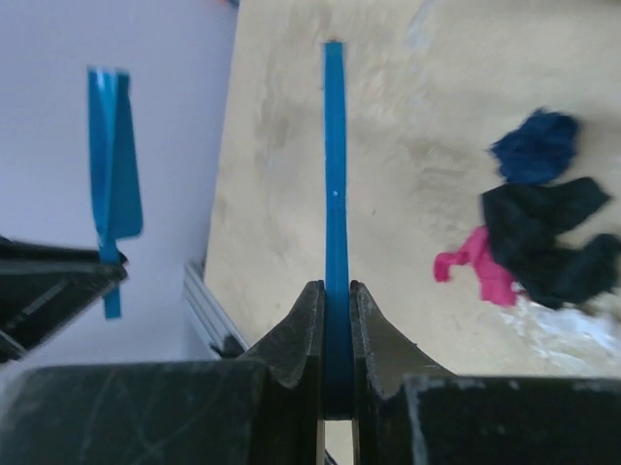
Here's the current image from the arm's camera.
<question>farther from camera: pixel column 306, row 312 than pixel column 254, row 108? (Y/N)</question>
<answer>N</answer>
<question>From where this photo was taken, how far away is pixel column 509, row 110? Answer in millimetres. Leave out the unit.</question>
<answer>266</answer>
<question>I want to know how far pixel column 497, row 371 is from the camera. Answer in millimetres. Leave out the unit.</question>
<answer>280</answer>
